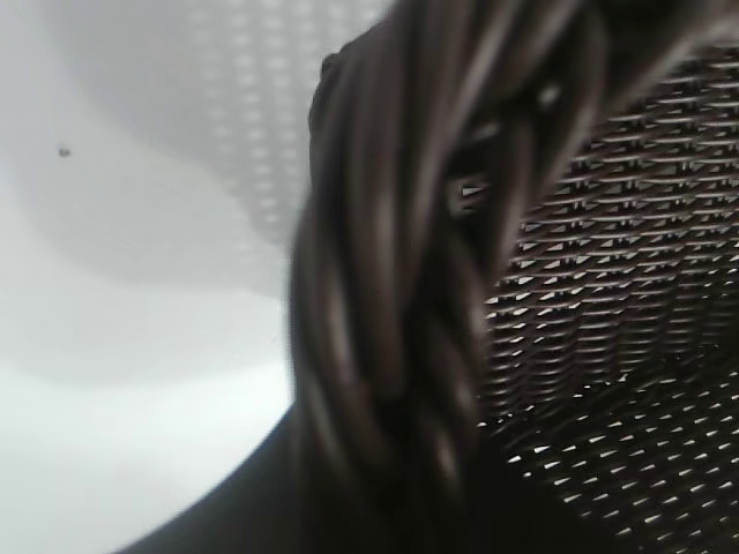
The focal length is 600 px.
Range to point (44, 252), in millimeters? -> about 195mm
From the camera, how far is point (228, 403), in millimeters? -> about 237mm
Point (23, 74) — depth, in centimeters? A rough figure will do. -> about 18cm
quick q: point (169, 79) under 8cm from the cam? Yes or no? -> no
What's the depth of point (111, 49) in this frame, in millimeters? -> about 181mm
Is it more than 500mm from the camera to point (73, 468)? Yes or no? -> no
